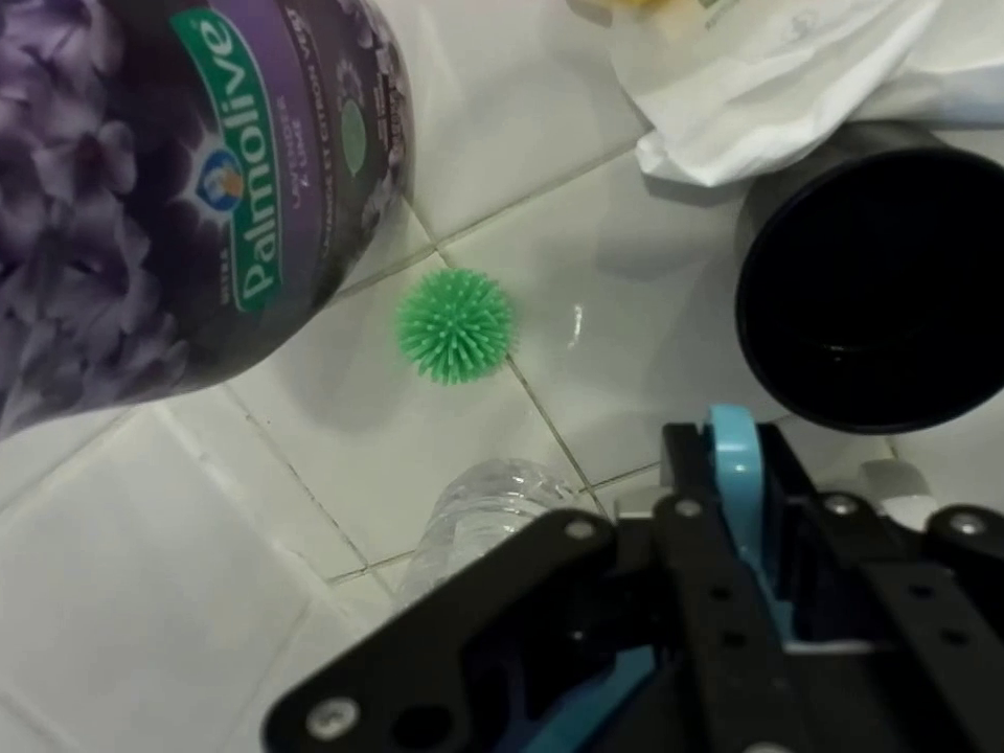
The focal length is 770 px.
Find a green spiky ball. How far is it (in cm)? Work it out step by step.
Location: (454, 312)
Edges: (397, 326), (512, 326)
Apparent span = 512 − 397 = 115 px
True span ≈ 3.7 cm
Distance from the camera = focal length × true span ÷ apparent span = 770 × 3.7 ÷ 115 = 24.8 cm
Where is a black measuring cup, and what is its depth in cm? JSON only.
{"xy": [914, 259], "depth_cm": 23.3}
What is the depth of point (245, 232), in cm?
16.1
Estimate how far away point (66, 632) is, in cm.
25.1
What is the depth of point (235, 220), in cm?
15.7
